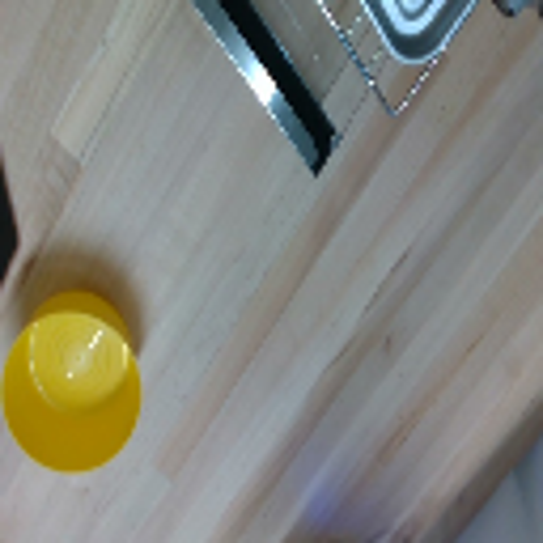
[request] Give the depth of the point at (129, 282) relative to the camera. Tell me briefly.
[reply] Maybe 0.469 metres.
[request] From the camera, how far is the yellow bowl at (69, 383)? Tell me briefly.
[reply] Roughly 0.492 metres from the viewpoint.
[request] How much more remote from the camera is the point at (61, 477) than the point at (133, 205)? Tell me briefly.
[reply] Estimated 0.081 metres.
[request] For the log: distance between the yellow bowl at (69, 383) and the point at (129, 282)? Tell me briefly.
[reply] Somewhere around 0.097 metres.
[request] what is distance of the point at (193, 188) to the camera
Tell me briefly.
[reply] Roughly 0.450 metres from the viewpoint.
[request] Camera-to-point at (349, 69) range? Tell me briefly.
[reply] Looks like 0.446 metres.
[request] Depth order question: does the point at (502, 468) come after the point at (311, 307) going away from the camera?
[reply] Yes.
